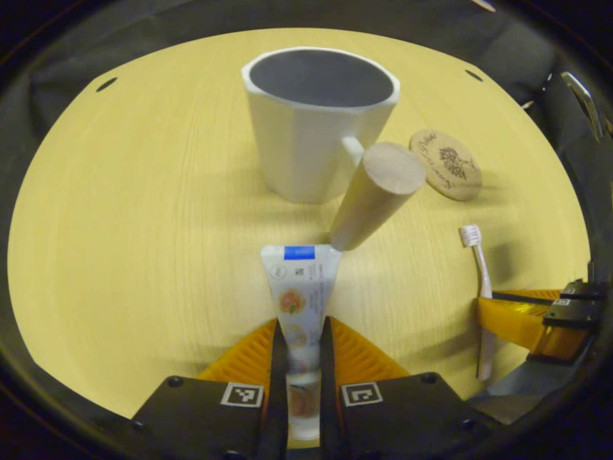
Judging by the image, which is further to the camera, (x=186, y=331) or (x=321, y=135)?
(x=186, y=331)

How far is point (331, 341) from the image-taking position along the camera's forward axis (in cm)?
11.3

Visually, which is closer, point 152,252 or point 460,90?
point 152,252

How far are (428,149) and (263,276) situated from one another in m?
0.219

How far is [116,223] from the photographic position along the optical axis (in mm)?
163

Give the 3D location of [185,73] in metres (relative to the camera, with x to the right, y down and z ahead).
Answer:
(-0.179, -0.266, 0.227)

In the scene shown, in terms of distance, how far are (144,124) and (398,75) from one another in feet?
1.201

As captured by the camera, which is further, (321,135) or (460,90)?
(460,90)

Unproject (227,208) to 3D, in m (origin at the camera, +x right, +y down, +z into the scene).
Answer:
(-0.064, -0.020, 0.176)

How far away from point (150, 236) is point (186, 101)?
0.190 m

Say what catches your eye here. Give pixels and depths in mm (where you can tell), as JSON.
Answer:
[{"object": "cup", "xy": [313, 132], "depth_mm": 95}, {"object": "table", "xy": [132, 239], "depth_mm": 161}, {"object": "toothpaste", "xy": [297, 292]}]

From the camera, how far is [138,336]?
0.138 m

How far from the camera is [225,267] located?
163 millimetres

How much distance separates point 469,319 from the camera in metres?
0.162

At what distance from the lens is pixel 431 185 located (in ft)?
0.641

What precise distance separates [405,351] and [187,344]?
0.583ft

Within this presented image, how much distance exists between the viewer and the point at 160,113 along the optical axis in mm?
202

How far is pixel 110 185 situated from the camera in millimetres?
173
